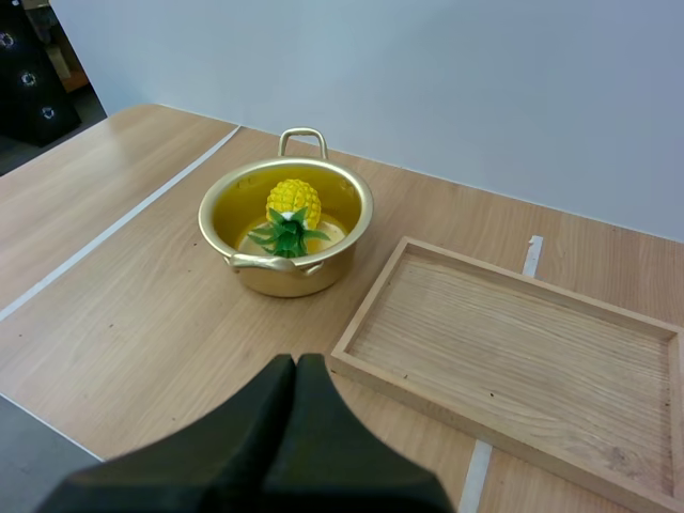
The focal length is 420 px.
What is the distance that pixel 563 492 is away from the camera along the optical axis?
28.7 centimetres

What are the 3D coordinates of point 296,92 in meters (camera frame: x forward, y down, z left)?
(0.554, -0.226, 0.065)

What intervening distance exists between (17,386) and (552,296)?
476 millimetres

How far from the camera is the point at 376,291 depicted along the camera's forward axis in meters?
0.383

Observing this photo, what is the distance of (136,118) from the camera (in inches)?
26.16

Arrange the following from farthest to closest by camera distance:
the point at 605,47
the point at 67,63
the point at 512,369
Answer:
the point at 67,63, the point at 605,47, the point at 512,369

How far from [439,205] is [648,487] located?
1.080 feet

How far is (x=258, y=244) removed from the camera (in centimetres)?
43.7

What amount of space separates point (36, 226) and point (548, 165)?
0.600 metres

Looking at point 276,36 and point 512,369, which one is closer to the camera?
point 512,369

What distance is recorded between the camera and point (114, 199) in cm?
51.9

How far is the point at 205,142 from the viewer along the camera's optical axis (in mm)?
610

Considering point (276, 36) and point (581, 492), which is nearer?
point (581, 492)

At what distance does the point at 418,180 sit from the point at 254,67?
0.881 ft

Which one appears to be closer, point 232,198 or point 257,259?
point 257,259

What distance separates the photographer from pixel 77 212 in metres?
0.503

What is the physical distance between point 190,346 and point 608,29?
46.5cm

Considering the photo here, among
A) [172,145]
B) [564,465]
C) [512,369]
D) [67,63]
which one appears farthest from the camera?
[67,63]

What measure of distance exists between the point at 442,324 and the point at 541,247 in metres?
0.166

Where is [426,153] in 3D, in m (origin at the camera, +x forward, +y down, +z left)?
(0.528, -0.137, -0.105)

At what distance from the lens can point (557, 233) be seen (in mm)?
469

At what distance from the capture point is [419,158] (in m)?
0.538

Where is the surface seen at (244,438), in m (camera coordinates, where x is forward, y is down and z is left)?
(0.067, 0.029, 0.016)
